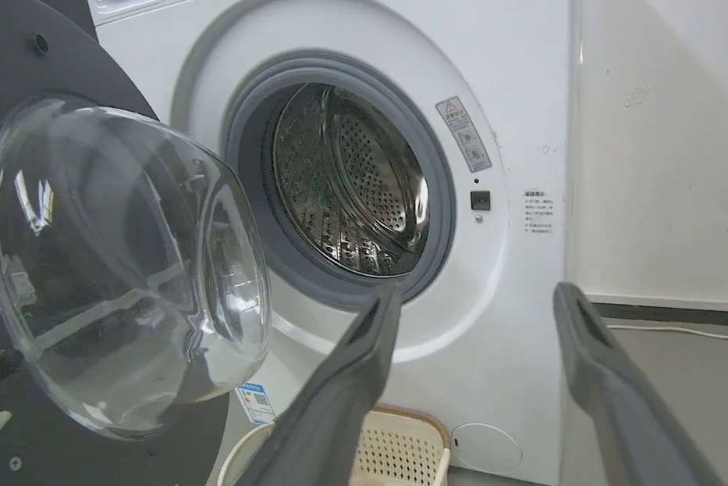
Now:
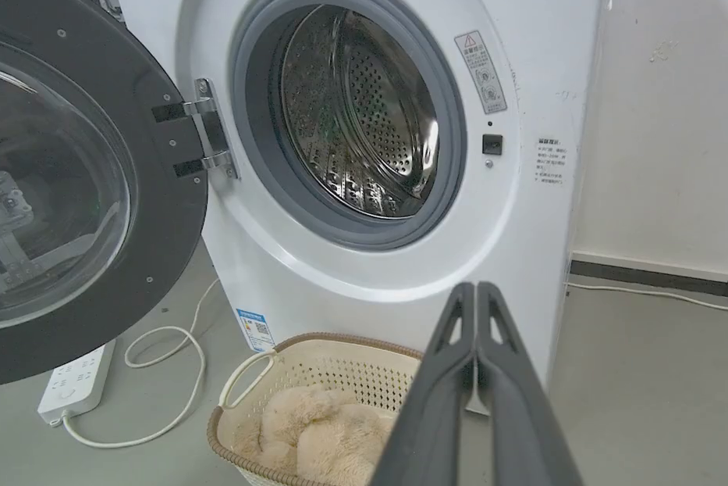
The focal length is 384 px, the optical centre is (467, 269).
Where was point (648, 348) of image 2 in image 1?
[660, 387]
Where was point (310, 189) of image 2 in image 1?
[305, 254]
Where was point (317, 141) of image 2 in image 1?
[311, 206]
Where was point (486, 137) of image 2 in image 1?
[474, 194]
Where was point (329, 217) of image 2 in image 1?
[325, 281]
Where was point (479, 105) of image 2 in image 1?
[464, 164]
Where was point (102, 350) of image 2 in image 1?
hidden
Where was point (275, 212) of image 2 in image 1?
[270, 280]
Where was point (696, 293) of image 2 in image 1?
[701, 324]
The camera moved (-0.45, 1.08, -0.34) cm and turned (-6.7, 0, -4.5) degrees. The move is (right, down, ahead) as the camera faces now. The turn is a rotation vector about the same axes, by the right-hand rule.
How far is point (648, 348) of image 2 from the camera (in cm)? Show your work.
Match in image 1: (660, 387)
Lens distortion: small
Without the rotation = (660, 387) rotated by (6.7, 0, 4.5) degrees = (646, 354)
Shift in y = 354 - 348 = 6 px, too small to triangulate
Depth by eye ~ 82.6 cm
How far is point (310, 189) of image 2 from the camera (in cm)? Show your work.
Match in image 1: (305, 254)
Lens distortion: small
Without the rotation = (305, 254) rotated by (6.7, 0, 4.5) degrees = (306, 196)
Shift in y = 196 - 189 = 7 px, too small to triangulate
Depth by eye ~ 60.9 cm
